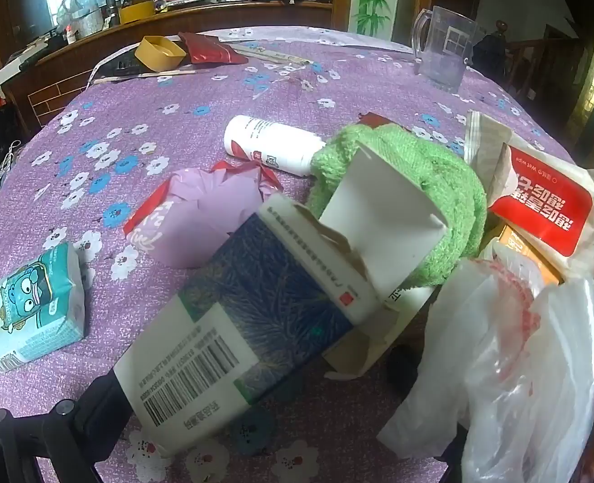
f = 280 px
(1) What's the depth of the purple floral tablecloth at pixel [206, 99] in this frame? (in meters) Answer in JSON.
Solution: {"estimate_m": 0.254}
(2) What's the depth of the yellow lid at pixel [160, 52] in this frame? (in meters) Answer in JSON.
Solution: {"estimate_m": 0.293}
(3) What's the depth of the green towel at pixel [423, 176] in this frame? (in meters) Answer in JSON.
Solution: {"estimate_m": 0.090}
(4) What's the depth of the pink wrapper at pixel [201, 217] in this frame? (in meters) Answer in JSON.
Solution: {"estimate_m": 0.110}
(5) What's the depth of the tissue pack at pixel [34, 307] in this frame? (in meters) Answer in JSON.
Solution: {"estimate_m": 0.087}
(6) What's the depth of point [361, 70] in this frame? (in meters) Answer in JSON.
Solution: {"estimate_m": 0.360}
